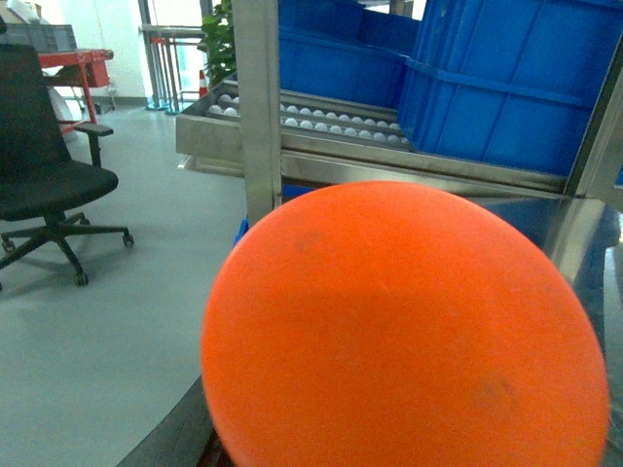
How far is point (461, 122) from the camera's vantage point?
76.9 cm

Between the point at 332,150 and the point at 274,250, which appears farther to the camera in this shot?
the point at 332,150

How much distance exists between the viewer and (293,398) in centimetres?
5.8

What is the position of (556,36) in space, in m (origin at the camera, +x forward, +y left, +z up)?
(0.690, -0.424, 0.367)

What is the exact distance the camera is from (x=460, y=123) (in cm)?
77.0

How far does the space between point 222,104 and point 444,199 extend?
104.6 cm

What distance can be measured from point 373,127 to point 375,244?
103.1cm

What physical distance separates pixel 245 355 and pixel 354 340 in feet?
0.06

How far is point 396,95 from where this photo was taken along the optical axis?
3.919ft

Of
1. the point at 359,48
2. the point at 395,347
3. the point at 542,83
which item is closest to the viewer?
the point at 395,347

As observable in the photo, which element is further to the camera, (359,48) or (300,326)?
(359,48)

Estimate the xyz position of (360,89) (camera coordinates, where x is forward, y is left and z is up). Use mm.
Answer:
(1180, -127, 460)

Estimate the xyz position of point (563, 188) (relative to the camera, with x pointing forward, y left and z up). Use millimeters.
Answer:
(780, -492, 108)

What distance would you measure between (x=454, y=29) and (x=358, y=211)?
76.9 cm

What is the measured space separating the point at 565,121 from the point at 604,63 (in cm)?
10.9

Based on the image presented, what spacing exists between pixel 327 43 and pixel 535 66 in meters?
0.57

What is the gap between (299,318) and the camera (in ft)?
0.21

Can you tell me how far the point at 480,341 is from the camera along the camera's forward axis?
0.06 meters

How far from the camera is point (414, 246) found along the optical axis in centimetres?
6.9

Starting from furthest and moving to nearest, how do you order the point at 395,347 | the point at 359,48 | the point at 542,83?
the point at 359,48
the point at 542,83
the point at 395,347

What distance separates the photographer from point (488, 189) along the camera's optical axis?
75.1 centimetres

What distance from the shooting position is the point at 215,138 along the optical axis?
2.333 feet

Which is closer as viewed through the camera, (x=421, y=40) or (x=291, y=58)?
(x=421, y=40)
